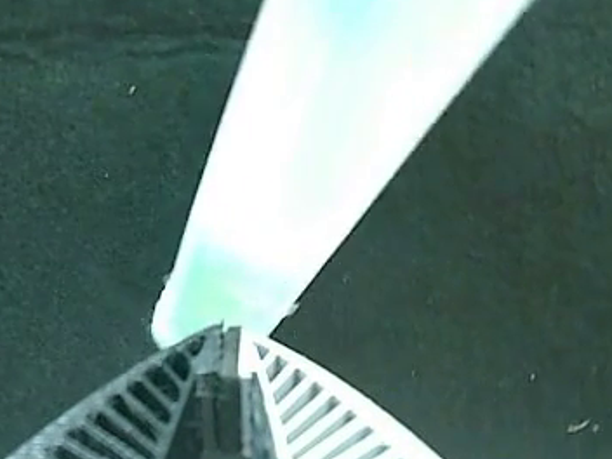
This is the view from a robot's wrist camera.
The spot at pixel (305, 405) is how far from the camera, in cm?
approximately 11.1cm

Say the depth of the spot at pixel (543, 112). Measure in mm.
approximately 234mm

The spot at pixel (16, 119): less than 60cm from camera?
yes

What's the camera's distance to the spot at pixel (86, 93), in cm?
approximately 27.1cm

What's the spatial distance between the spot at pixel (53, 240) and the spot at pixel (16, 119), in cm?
approximately 4.7cm

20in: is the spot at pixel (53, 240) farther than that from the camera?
no

